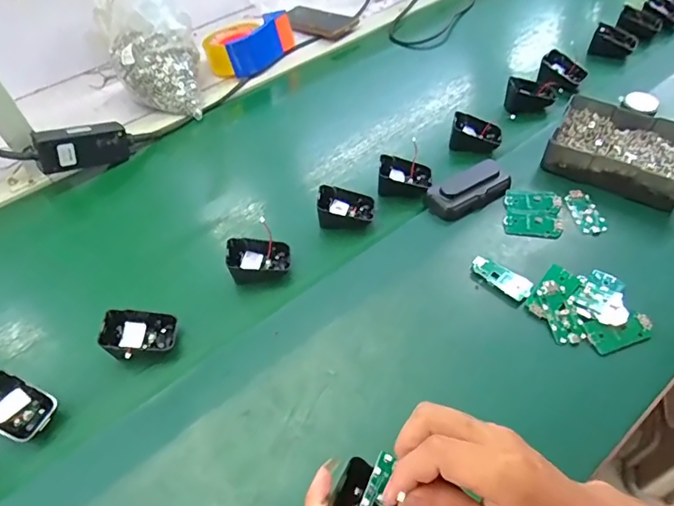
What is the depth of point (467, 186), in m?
0.551
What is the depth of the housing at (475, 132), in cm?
64.1
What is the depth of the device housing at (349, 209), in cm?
56.7
